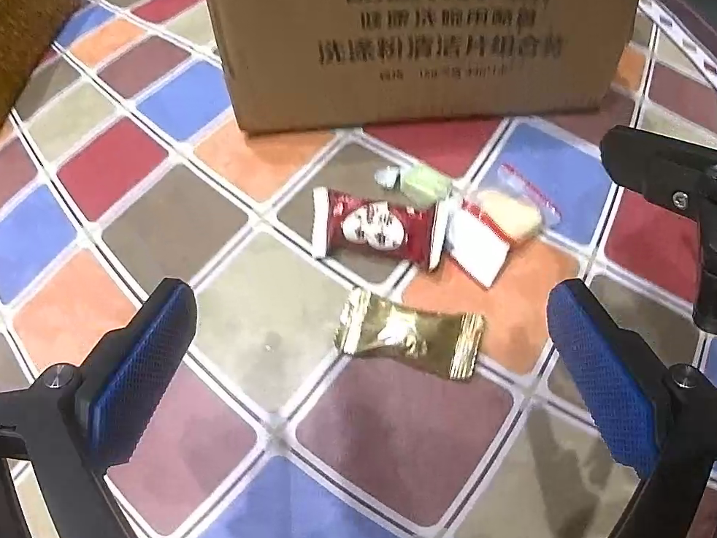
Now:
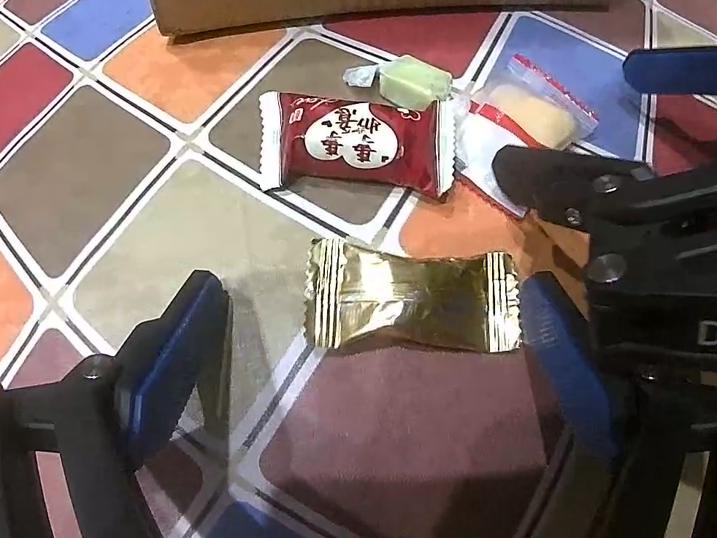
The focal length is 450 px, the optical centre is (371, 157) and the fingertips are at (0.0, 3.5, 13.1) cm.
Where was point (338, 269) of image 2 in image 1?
[360, 312]
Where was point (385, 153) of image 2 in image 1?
[395, 240]
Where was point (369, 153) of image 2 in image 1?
[384, 239]
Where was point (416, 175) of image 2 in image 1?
[415, 256]
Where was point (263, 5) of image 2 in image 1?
[318, 114]
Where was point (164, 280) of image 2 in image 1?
[243, 315]
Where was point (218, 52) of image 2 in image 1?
[284, 148]
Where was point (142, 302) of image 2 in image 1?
[225, 329]
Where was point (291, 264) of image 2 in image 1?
[329, 307]
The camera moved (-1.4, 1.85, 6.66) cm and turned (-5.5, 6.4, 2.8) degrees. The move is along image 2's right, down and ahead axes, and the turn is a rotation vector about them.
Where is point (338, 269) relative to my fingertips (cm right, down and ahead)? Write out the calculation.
Same point in image 1: (360, 312)
Lens distortion: small
Without the rotation = (360, 312) rotated by (5.5, -6.4, -2.8) degrees = (317, 268)
Disparity in x = 317 - 338 = -21 px
Pixels from centre = 317 - 371 = -54 px
Depth = (focal length * move right - pixels from centre * move ahead) / disparity = (450 * (-1.4) - (-54) * 6.66) / (-21) = (-630 - (-359.64)) / (-21) = -270.36 / (-21) = 12.9 cm
Right of the camera = (x - centre x) * depth / focal length = (338 - 371) * 12.9 / 450 = -0.9 cm
Down from the camera = (y - centre y) * depth / focal length = (269 - 157) * 12.9 / 450 = 3.2 cm
Offset = (right, down, depth) - fingertips = (-0.9, 3.2, 12.9) - (0.0, 3.5, 13.1) = (-0.9, -0.3, -0.2) cm
If I closed now, would that point be between the fingertips? yes
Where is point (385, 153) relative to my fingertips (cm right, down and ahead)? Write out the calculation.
Same point in image 1: (395, 240)
Lens distortion: small
Without the rotation = (395, 240) rotated by (5.5, -6.4, -2.8) degrees = (348, 196)
Disparity in y = 196 - 153 = 43 px
Pixels from centre = 196 - 157 = 39 px
Depth = (focal length * move down - pixels from centre * move ahead) / disparity = (450 * 1.85 - 39 * 6.66) / 43 = (832.5 - 259.74) / 43 = 572.76 / 43 = 13.3 cm
Right of the camera = (x - centre x) * depth / focal length = (385 - 371) * 13.3 / 450 = 0.4 cm
Down from the camera = (y - centre y) * depth / focal length = (153 - 157) * 13.3 / 450 = -0.1 cm
Offset = (right, down, depth) - fingertips = (0.4, -0.1, 13.3) - (0.0, 3.5, 13.1) = (0.4, -3.6, 0.2) cm
If I closed now, would that point be between the fingertips? no
